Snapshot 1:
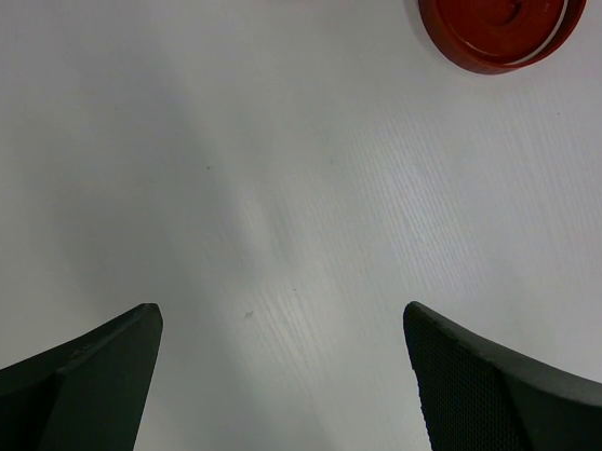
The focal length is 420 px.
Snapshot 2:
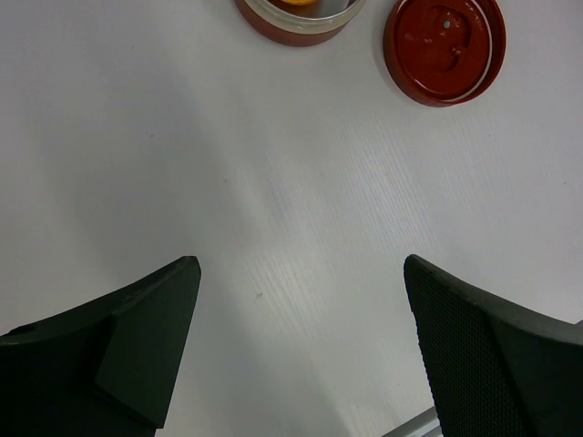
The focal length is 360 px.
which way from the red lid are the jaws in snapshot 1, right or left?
Left.
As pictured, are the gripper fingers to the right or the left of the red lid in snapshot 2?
Left.
